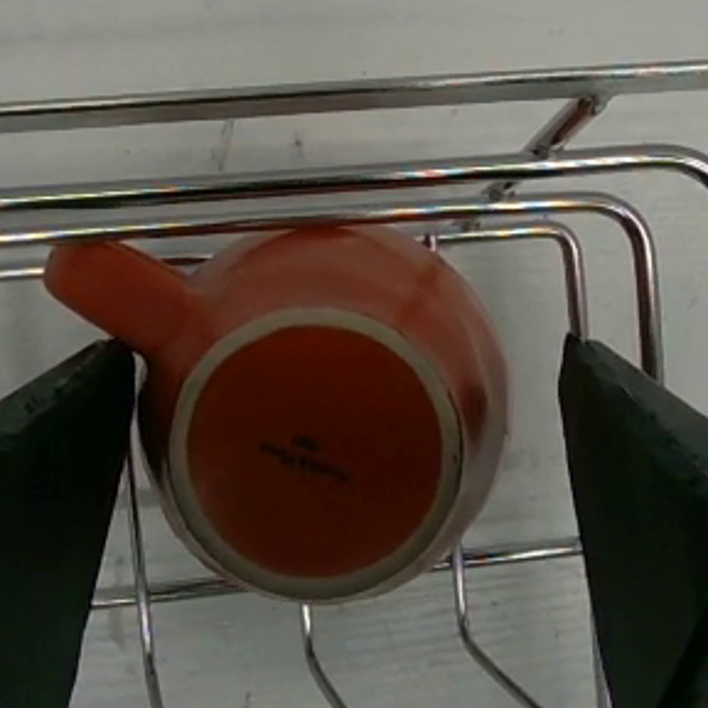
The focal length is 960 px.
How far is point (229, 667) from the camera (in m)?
0.205
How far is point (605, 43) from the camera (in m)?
0.210
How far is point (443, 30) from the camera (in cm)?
20.6
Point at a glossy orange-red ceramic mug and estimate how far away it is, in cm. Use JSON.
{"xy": [325, 414], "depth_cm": 12.9}
